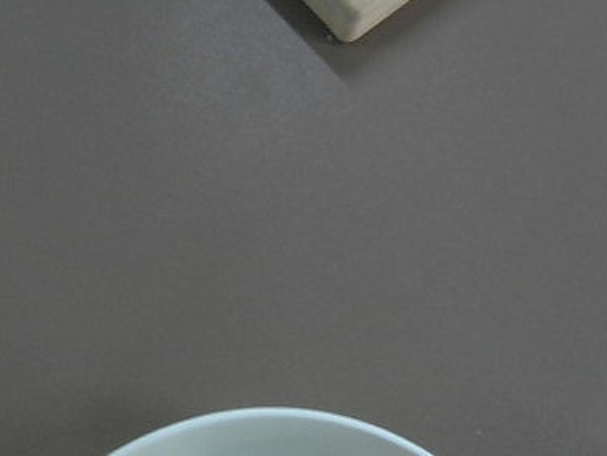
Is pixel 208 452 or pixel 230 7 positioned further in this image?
pixel 230 7

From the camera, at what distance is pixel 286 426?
0.146m

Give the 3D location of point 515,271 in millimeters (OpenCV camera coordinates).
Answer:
(60, 12, 211)

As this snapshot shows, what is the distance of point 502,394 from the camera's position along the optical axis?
19.9 centimetres

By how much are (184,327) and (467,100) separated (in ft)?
0.357

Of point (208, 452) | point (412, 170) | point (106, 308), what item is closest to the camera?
point (208, 452)

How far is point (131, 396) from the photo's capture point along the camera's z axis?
0.186 metres

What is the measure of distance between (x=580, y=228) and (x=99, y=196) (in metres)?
0.138

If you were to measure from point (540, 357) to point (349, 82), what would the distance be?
0.317ft

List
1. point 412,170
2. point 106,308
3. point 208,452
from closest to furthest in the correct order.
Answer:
point 208,452 < point 106,308 < point 412,170

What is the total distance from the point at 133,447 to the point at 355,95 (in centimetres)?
12.6

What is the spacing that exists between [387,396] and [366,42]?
0.349 feet

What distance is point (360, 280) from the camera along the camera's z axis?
0.671 feet

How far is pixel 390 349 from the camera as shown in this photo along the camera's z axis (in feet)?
0.652

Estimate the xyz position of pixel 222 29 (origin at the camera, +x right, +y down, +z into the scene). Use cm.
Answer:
(-2.4, -5.9, 22.4)

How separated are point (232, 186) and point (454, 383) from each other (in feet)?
0.267

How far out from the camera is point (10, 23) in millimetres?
217

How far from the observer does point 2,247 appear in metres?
0.195

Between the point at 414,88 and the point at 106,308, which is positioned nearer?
the point at 106,308

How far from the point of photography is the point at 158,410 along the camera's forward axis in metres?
0.185

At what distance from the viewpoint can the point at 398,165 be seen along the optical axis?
0.713ft

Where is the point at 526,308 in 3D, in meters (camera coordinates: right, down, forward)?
(0.062, 0.022, 0.208)

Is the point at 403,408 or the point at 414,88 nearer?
the point at 403,408
